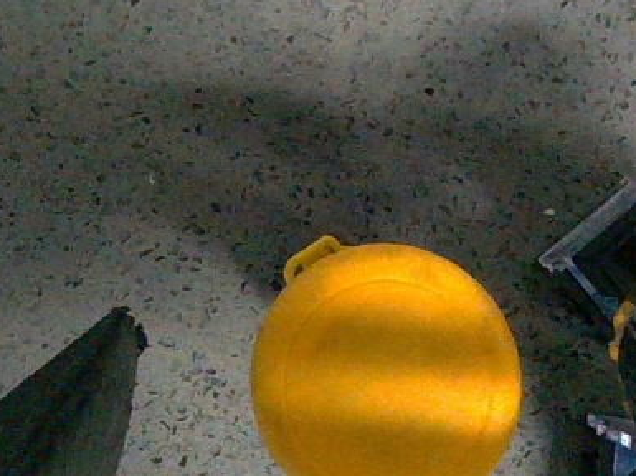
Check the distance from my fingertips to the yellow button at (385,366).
0.012 metres
